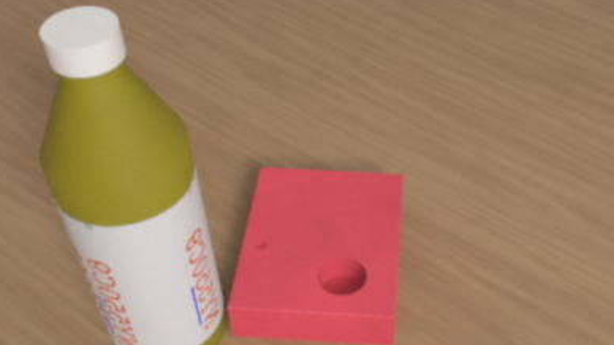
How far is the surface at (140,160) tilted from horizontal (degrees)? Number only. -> 64
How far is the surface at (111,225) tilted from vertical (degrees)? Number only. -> 1
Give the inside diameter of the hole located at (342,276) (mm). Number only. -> 28
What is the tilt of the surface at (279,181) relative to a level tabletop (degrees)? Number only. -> 0
